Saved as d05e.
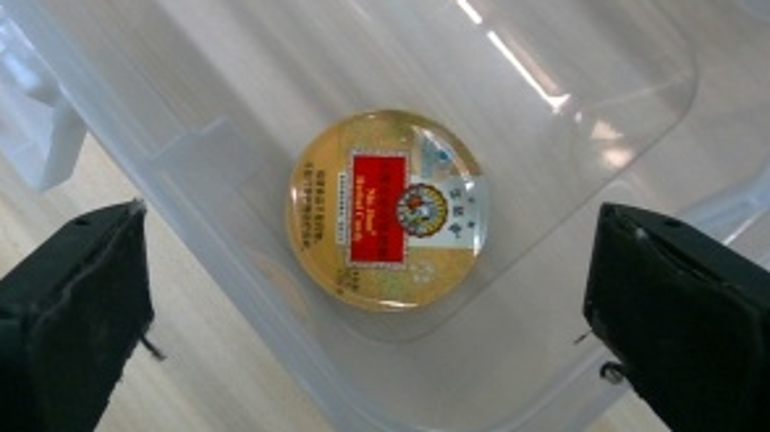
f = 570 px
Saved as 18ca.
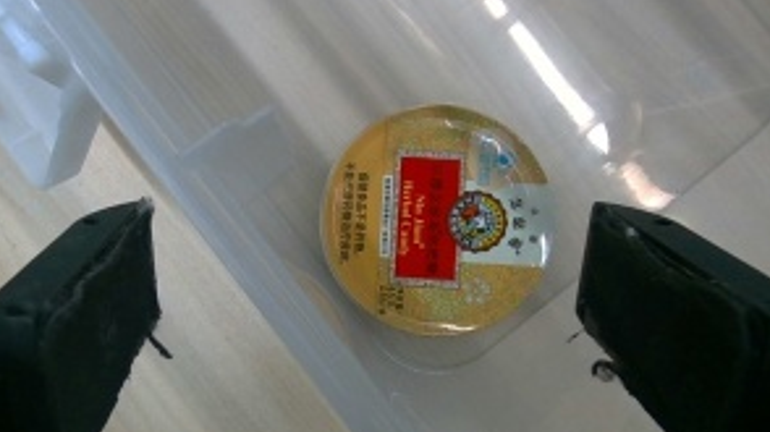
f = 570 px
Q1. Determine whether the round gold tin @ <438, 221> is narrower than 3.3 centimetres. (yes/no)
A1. no

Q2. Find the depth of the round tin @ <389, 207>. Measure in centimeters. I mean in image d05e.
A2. 19.5 centimetres

